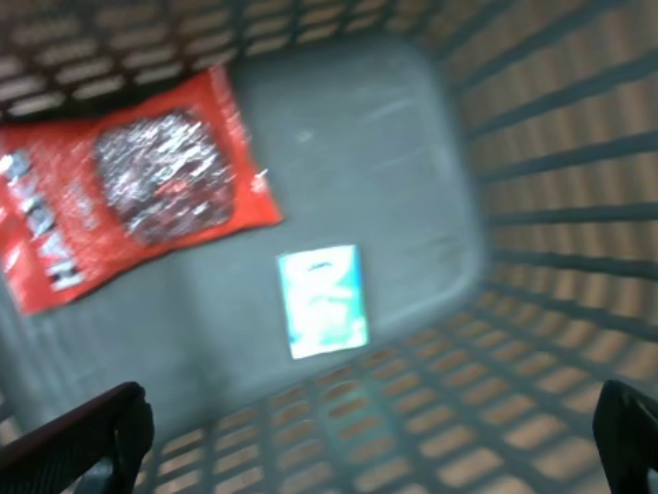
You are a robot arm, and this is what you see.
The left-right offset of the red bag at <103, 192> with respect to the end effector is 16.5 centimeters left.
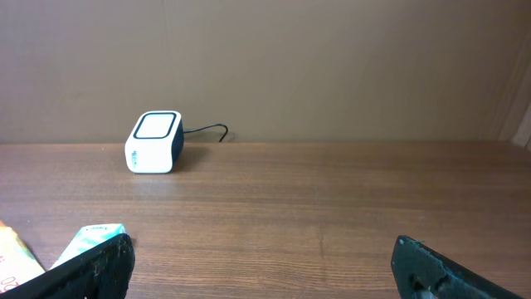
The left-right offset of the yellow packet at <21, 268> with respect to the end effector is 26.7 centimeters left.
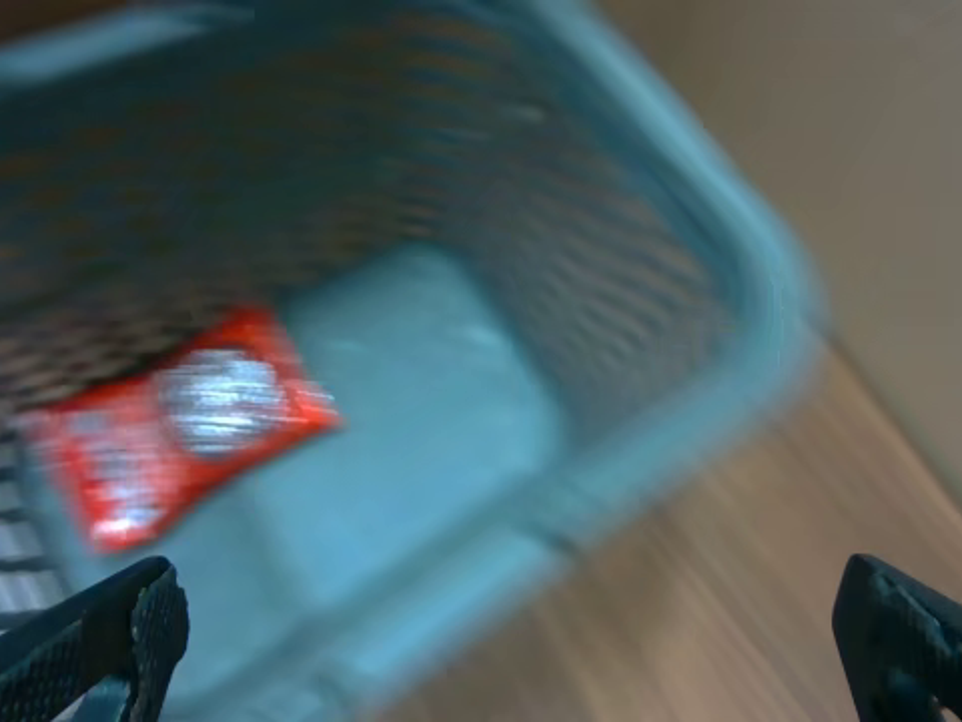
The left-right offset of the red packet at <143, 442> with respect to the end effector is 24.5 centimeters left.
